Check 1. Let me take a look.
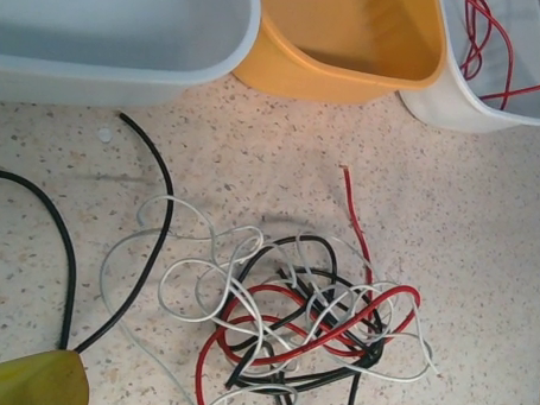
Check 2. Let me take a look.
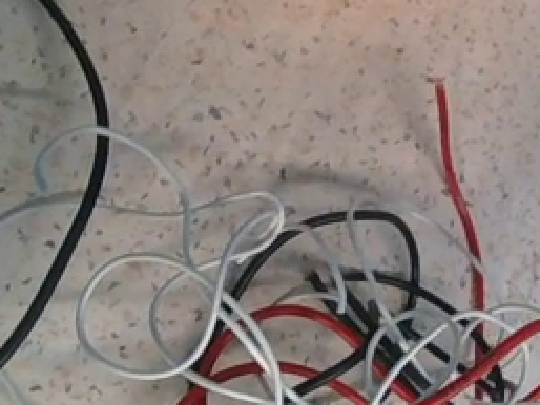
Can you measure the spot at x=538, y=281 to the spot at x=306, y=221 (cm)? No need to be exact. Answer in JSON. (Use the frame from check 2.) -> {"result_cm": 12}
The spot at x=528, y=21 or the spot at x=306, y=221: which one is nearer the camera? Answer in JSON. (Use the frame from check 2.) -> {"result": "spot at x=306, y=221"}
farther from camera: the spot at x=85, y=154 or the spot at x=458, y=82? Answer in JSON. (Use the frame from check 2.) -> {"result": "spot at x=458, y=82"}
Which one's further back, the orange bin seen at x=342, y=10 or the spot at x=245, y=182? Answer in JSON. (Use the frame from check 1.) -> {"result": "orange bin seen at x=342, y=10"}
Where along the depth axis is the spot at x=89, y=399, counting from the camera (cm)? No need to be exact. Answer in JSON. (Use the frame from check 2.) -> {"result_cm": 22}
